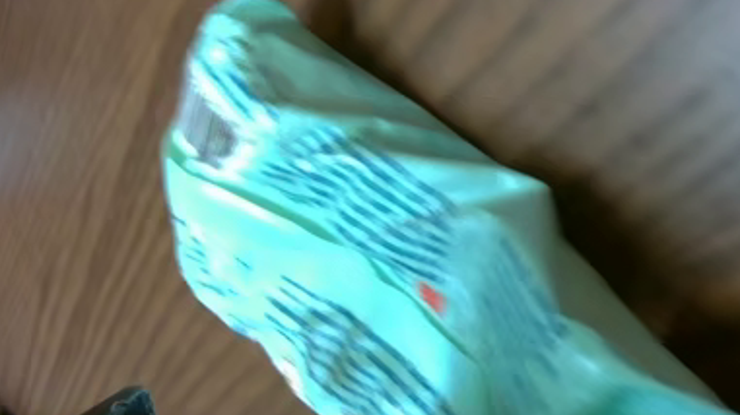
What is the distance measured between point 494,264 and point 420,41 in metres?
0.055

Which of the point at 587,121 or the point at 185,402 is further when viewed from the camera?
the point at 185,402

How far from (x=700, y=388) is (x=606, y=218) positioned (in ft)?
0.109

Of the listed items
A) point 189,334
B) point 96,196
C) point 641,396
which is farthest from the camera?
point 96,196

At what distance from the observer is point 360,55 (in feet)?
0.436

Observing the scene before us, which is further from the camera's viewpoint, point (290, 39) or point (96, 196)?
point (96, 196)

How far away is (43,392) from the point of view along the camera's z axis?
310 millimetres

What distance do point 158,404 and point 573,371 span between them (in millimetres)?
187

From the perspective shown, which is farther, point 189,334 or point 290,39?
point 189,334

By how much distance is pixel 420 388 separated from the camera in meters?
0.086

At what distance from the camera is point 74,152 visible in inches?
9.26

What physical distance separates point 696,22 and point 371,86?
5.4 cm

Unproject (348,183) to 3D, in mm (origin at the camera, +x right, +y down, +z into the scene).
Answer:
(-3, -4, 95)

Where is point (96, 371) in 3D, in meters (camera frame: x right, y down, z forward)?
(-0.111, 0.066, 0.261)

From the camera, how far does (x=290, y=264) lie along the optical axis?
10.0cm

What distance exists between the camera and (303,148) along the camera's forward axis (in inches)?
3.87

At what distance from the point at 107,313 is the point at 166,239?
0.062m

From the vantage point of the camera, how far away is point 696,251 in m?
0.095

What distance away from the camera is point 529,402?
0.272 ft

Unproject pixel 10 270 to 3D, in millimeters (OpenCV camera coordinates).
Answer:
(-171, 30, 308)

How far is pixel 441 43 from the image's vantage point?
119 mm

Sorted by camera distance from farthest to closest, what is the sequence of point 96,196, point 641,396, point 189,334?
point 96,196 > point 189,334 > point 641,396

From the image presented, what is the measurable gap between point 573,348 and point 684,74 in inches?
1.76
